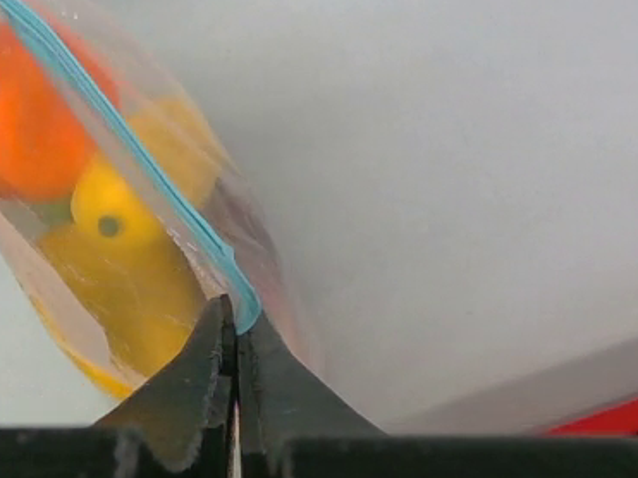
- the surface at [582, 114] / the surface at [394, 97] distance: 13 cm.
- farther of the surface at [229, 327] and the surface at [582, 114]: The surface at [582, 114].
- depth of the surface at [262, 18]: 47 cm.
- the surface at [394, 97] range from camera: 46 cm.
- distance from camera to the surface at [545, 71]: 48 cm.
